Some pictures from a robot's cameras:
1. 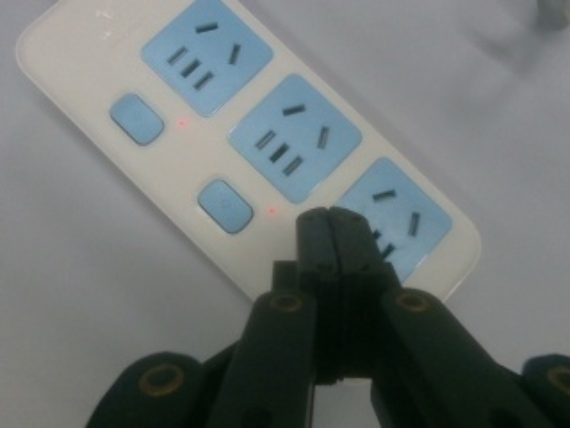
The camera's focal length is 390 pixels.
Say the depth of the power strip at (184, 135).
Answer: 5 in
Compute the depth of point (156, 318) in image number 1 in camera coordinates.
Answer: 6 in
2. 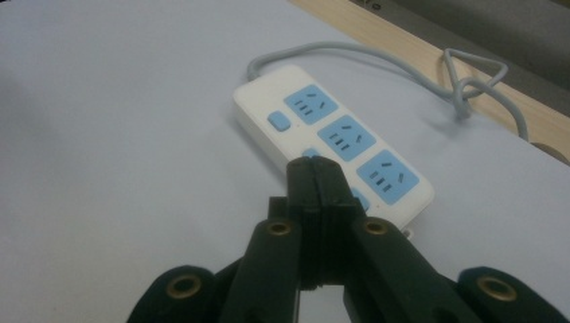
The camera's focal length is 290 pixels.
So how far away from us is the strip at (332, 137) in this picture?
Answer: 9 in
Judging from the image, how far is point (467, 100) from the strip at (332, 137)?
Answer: 6 in
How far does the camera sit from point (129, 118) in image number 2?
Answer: 10 in
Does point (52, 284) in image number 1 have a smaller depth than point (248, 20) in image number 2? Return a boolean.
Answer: True
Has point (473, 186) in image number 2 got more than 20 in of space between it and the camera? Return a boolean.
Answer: False
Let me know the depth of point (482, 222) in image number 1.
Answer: 6 in
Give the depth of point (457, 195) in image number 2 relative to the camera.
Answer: 9 in
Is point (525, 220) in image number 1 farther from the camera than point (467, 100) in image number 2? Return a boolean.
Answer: False
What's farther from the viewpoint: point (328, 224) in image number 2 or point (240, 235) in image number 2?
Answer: Point (240, 235) in image number 2
